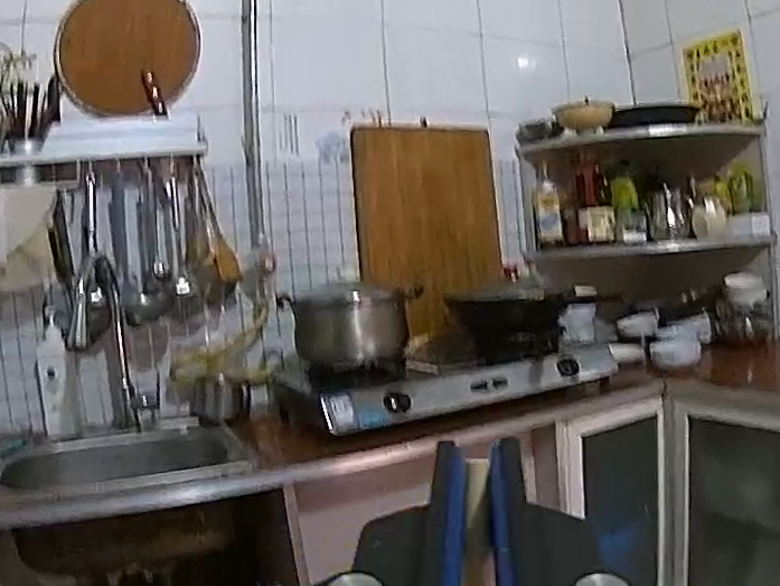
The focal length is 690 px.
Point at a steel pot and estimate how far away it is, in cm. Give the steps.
Location: (348, 323)
Opposite edges: (347, 281), (359, 367)
Size in pixels = sqrt((359 - 347)**2 + (367 - 281)**2) = 87 px
True size ~ 17.5 cm
Depth = focal length * true size / size in pixels = 690 * 17.5 / 87 = 138.8 cm
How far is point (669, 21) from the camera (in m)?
2.171
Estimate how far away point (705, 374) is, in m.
1.577
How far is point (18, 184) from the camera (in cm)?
125.9
